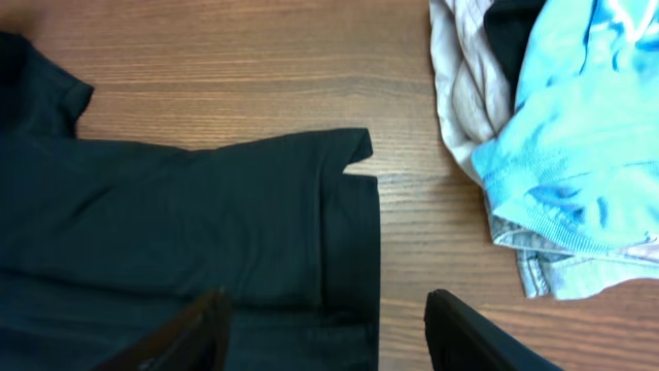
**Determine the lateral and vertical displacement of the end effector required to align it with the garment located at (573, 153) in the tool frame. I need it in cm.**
right by 14.1 cm and up by 0.8 cm

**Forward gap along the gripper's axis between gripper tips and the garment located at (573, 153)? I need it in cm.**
about 11.0 cm

